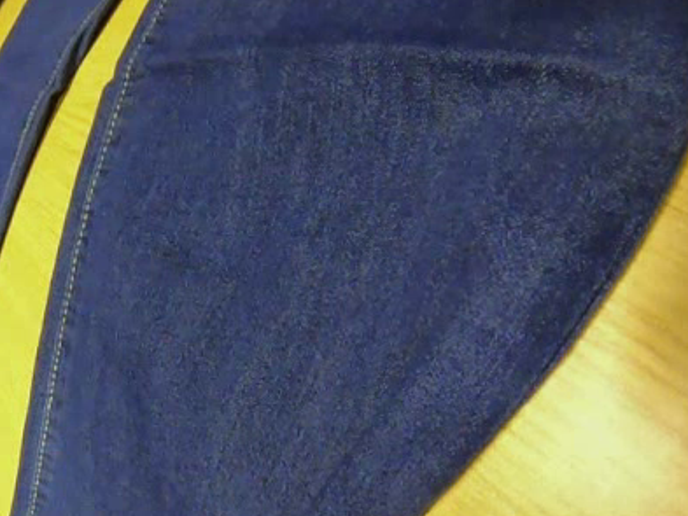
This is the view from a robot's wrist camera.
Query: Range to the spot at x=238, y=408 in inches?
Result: 5.4
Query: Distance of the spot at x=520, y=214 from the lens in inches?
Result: 4.0
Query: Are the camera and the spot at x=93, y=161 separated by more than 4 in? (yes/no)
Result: yes
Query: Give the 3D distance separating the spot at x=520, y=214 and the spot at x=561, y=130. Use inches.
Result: 0.8
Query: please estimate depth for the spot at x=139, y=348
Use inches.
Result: 6.7
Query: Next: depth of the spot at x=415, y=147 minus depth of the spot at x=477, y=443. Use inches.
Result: 0.9
